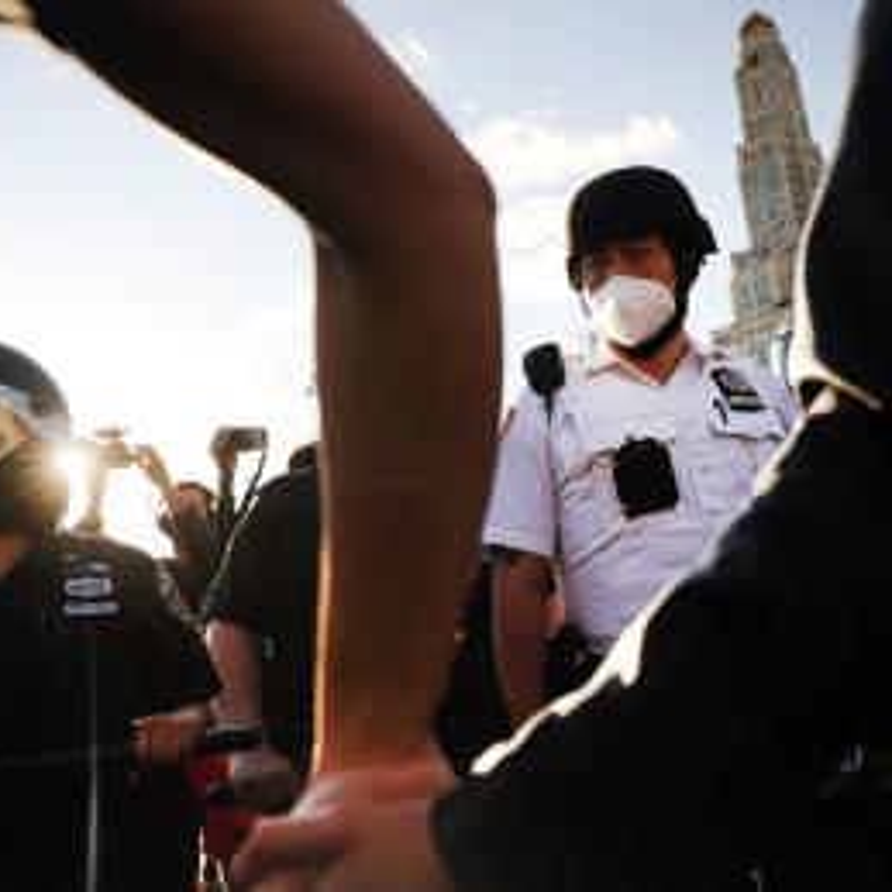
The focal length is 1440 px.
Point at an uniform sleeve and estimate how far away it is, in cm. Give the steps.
Pixel: (525, 483)
Edge pixels: (521, 549), (528, 390)
Size in pixels = √((528 - 521)² + (549 - 390)²) = 159 px
True size ≈ 24.4 cm
Distance = focal length × true size / size in pixels = 1440 × 24.4 / 159 = 221.0 cm
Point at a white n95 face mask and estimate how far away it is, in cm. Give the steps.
Pixel: (631, 308)
Edge pixels: (587, 311), (673, 304)
Size in pixels = √((673 - 587)² + (311 - 304)²) = 86 px
True size ≈ 14.3 cm
Distance = focal length × true size / size in pixels = 1440 × 14.3 / 86 = 239.4 cm
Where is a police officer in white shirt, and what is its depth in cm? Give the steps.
Pixel: (621, 442)
Edge pixels: (518, 724), (683, 187)
Size in pixels = √((683 - 518)² + (724 - 187)²) = 562 px
True size ≈ 86.8 cm
Distance = focal length × true size / size in pixels = 1440 × 86.8 / 562 = 222.4 cm
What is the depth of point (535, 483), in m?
2.22
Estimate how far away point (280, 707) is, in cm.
258.8
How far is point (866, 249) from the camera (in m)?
1.06
